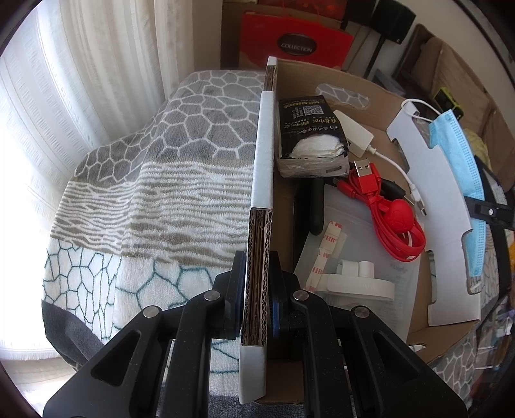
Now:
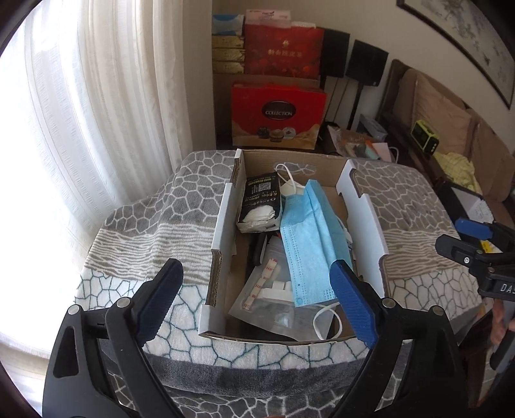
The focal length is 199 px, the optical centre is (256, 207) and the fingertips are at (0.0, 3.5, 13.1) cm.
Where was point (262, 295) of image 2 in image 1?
[327, 287]
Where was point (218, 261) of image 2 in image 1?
[262, 233]
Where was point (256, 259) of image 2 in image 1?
[317, 222]
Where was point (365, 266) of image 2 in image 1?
[439, 240]
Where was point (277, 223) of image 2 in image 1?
[344, 165]
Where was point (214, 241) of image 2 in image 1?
[254, 188]
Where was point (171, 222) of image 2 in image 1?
[161, 161]
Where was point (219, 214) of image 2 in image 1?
[259, 141]
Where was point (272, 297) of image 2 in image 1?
[344, 290]
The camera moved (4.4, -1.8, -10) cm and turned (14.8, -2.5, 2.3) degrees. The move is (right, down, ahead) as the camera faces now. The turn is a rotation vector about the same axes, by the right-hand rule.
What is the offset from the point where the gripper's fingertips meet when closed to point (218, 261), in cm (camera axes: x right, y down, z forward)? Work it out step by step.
Same point in image 1: (262, 233)
Lens distortion: small
Without the rotation = (262, 233) rotated by (-14.8, 2.5, -2.3) degrees = (274, 288)
Disparity in x = 274 - 218 = 56 px
Pixels from centre = 274 - 256 = 18 px
Depth = (focal length · move right - pixels from centre · move ahead) / disparity = (199 · 4.4 - 18 · (-10)) / 56 = (875.6 - (-180)) / 56 = 1055.6 / 56 = 18.8 cm
Right of the camera ≈ -3.8 cm
Down from the camera ≈ 5.4 cm
From the fingertips = (right, down, depth) - fingertips = (-3.8, 5.4, 18.8) - (0.0, 3.5, 13.1) = (-3.8, 1.9, 5.7) cm
Would the fingertips close on that exact spot? no
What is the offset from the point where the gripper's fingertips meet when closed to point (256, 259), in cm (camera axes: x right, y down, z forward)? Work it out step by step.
Same point in image 1: (317, 222)
Lens distortion: small
Without the rotation = (317, 222) rotated by (-14.8, 2.5, -2.3) degrees = (332, 274)
Disparity in x = 332 - 256 = 76 px
Pixels from centre = 332 - 256 = 76 px
Depth = (focal length · move right - pixels from centre · move ahead) / disparity = (199 · 4.4 - 76 · (-10)) / 76 = (875.6 - (-760)) / 76 = 1635.6 / 76 = 21.5 cm
Right of the camera ≈ 0.0 cm
Down from the camera ≈ 5.8 cm
From the fingertips = (right, down, depth) - fingertips = (0.0, 5.8, 21.5) - (0.0, 3.5, 13.1) = (0.0, 2.3, 8.4) cm
Would the fingertips close on that exact spot? no
